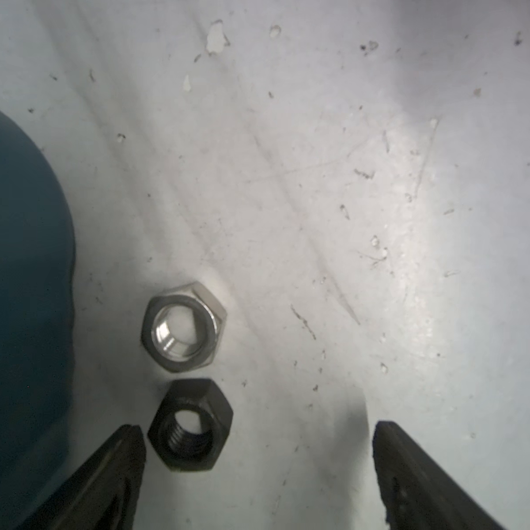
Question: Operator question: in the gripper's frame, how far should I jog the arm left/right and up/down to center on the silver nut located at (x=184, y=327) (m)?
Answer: Move the gripper 0.020 m to the left and 0.028 m up.

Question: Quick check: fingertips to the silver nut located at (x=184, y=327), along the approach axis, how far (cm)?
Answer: About 1.5 cm along the axis.

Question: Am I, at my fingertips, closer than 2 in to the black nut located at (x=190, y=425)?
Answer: Yes.

